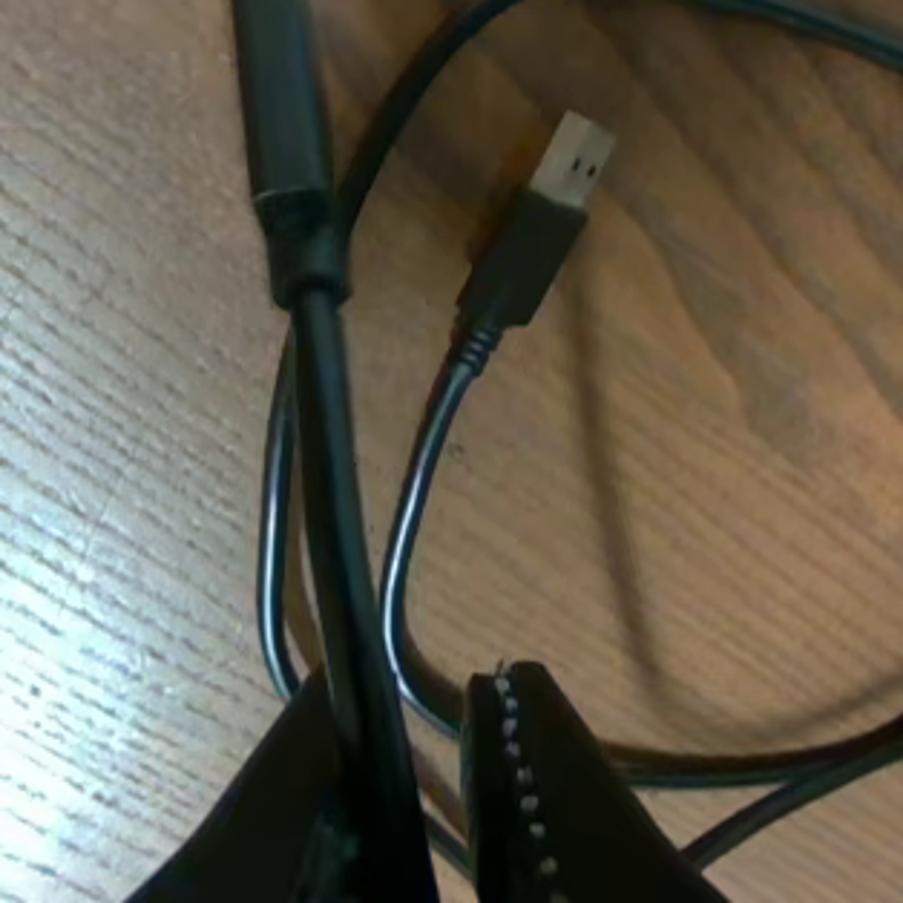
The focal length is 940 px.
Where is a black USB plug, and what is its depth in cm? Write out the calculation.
Pixel: (524, 251)
Edge pixels: (476, 333), (599, 128)
Apparent size = √((599 - 476)² + (333 - 128)²) = 239 px
Real size ≈ 3.8 cm
Distance = focal length · real size / apparent size = 940 · 3.8 / 239 = 14.9 cm
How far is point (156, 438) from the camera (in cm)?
14.8
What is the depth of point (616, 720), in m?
0.180
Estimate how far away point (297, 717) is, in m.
0.079
